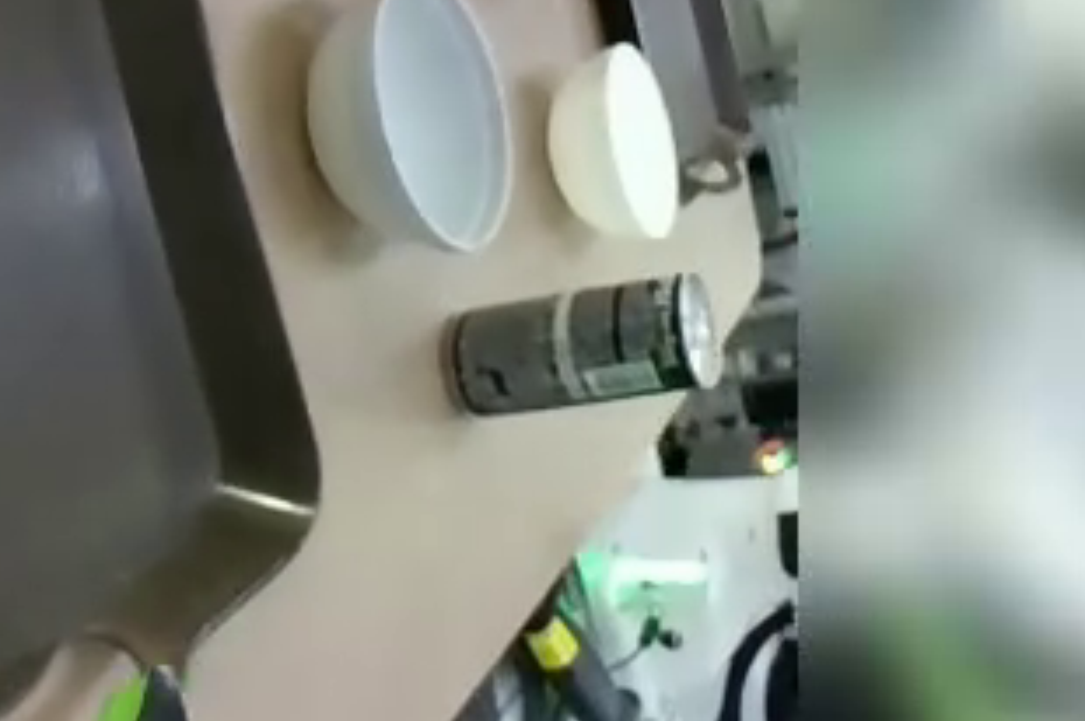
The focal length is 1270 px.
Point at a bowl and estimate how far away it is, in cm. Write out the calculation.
Position in the image: (610, 145)
Edge pixels: (612, 50), (612, 232)
Span in the image = 232 − 50 = 182 px
Real span ≈ 9.6 cm
Depth = focal length × real span / span in the image = 1270 × 9.6 / 182 = 67.0 cm
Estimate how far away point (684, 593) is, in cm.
102.8
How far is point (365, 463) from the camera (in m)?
0.482
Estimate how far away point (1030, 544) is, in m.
0.099
